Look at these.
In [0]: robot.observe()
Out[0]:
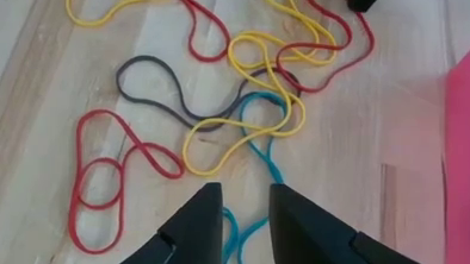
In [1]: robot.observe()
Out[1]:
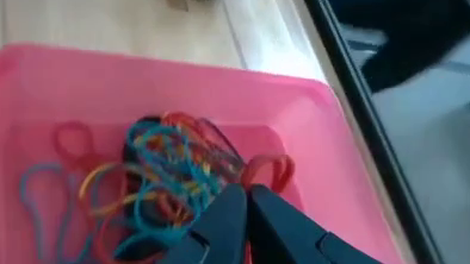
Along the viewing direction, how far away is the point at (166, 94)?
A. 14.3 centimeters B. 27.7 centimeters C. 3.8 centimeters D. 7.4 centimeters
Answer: B
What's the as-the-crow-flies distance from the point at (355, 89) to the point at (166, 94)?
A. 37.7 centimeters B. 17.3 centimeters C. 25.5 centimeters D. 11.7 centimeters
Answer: C
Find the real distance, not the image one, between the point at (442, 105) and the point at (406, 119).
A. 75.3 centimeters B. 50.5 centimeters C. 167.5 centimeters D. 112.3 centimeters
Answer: B
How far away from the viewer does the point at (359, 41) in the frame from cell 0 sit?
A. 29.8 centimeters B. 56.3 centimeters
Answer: A
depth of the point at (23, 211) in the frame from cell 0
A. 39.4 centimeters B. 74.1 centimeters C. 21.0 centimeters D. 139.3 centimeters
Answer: C
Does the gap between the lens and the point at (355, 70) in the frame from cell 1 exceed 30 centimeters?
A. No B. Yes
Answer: B
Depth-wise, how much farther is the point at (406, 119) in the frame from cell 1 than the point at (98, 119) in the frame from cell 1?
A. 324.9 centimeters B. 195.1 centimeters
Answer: B
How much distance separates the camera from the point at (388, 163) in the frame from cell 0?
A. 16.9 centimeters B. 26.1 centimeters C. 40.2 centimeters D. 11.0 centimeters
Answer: B
